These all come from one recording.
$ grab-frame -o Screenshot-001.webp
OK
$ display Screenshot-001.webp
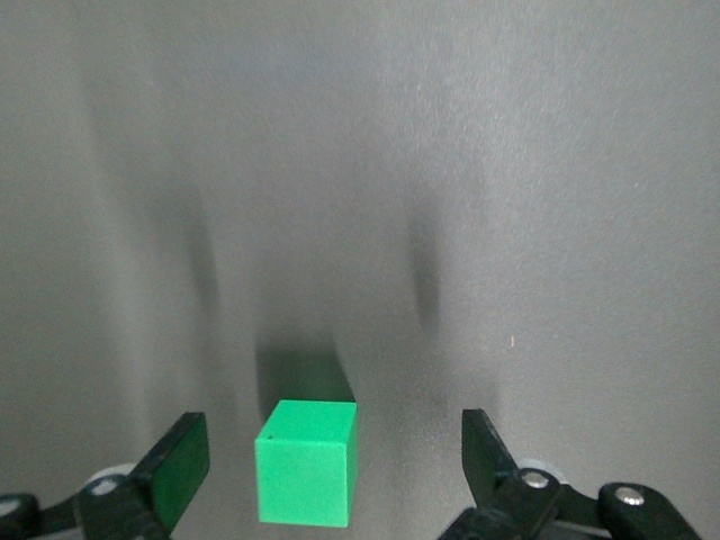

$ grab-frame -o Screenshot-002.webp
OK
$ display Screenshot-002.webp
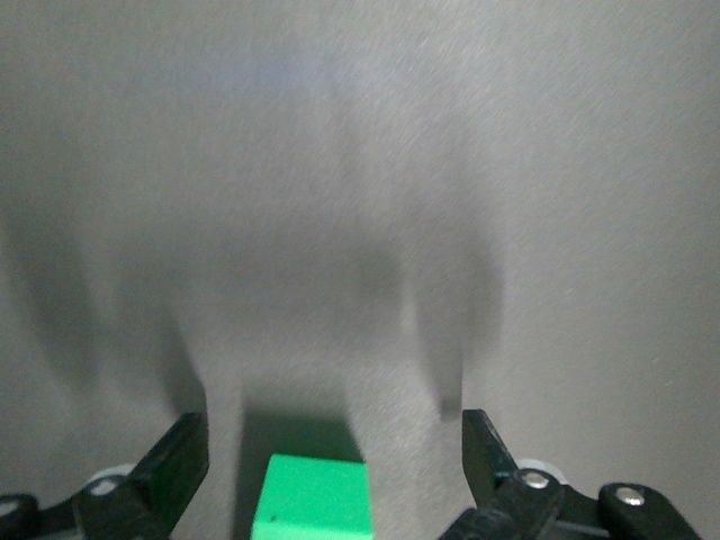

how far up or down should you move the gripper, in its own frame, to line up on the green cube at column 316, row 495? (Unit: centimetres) 0.5 centimeters down
